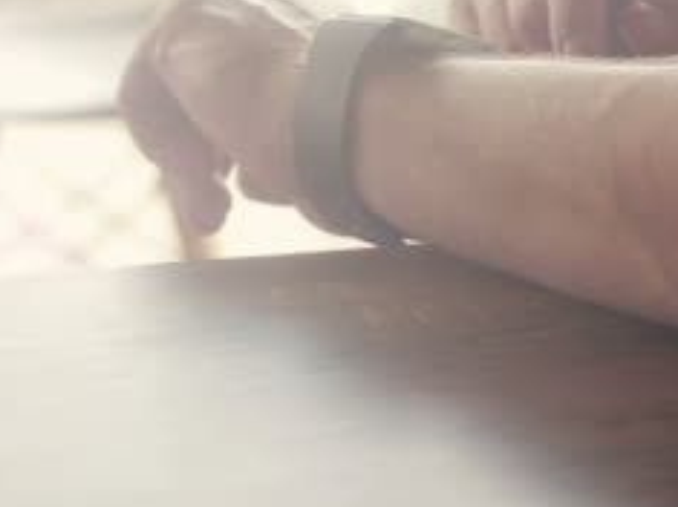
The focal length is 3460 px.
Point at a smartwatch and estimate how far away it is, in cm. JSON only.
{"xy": [336, 113], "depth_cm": 121.1}
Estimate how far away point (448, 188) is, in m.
1.167
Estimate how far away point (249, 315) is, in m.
1.117
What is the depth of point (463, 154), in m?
1.168
